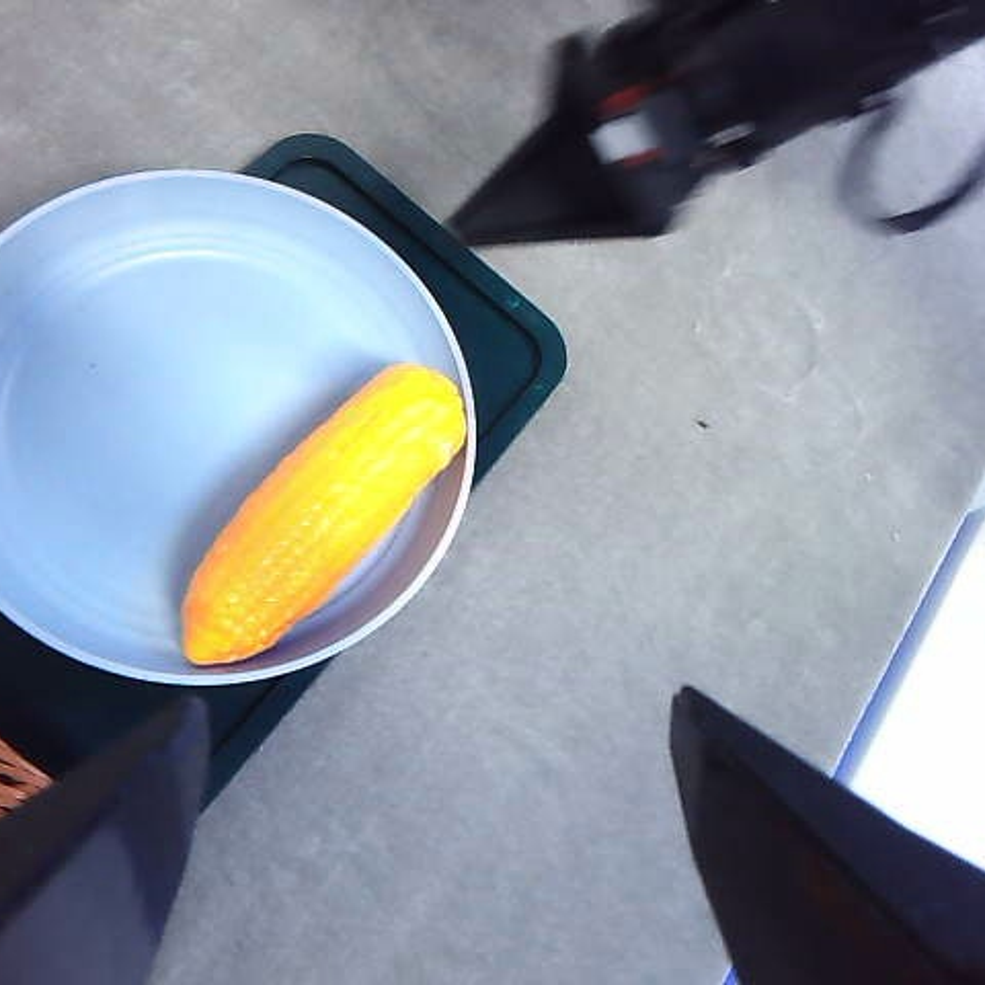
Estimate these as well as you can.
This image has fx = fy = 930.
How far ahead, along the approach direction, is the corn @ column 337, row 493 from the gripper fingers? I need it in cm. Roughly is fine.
21 cm
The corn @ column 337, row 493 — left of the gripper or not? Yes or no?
yes
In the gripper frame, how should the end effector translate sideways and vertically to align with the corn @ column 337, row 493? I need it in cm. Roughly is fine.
left: 4 cm, down: 5 cm
